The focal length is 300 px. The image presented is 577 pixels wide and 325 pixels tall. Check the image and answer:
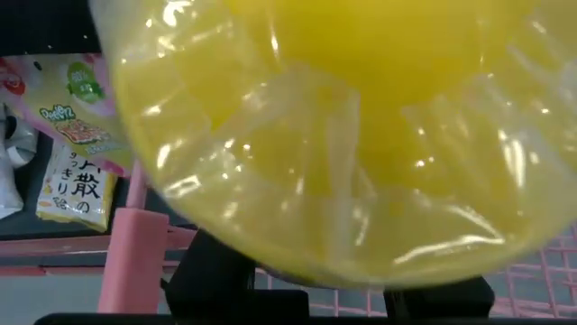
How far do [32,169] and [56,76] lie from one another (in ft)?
1.110

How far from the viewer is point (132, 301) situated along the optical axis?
0.143 meters

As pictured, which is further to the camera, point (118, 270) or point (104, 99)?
point (104, 99)

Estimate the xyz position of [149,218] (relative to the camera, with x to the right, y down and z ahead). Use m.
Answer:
(-0.072, 0.029, 0.155)

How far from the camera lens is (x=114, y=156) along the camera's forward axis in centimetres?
32.7

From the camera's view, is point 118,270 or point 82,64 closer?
point 118,270

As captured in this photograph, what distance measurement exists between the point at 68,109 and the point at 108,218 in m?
0.198

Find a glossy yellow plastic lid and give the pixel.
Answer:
(343, 117)

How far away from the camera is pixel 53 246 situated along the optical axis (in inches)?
17.68

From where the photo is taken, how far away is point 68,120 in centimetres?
27.4

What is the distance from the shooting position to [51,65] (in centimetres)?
24.4

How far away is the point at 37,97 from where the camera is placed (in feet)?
0.899

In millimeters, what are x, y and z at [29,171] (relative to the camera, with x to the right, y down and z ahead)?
(-424, 13, 488)

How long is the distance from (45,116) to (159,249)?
0.226m

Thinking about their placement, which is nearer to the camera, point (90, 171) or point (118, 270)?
point (118, 270)

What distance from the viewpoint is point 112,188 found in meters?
0.414

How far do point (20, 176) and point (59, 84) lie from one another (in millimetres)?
354

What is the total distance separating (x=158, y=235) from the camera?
16.0 centimetres
